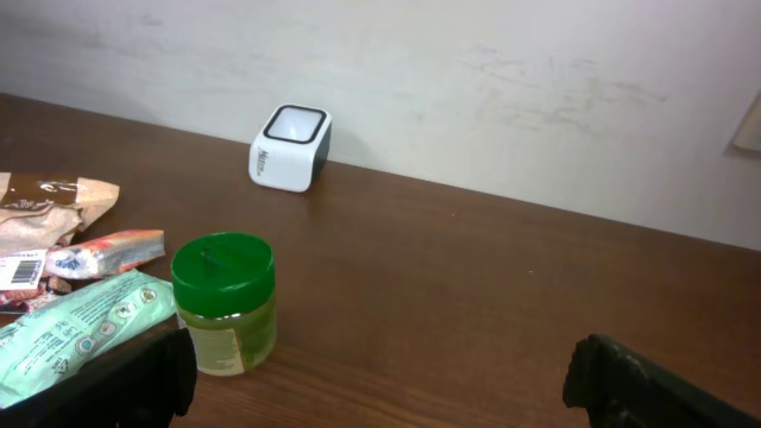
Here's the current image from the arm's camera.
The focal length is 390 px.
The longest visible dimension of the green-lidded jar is 10.0 cm.
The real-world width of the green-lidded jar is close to 6.1 cm.
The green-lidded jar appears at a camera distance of 25.5 cm.
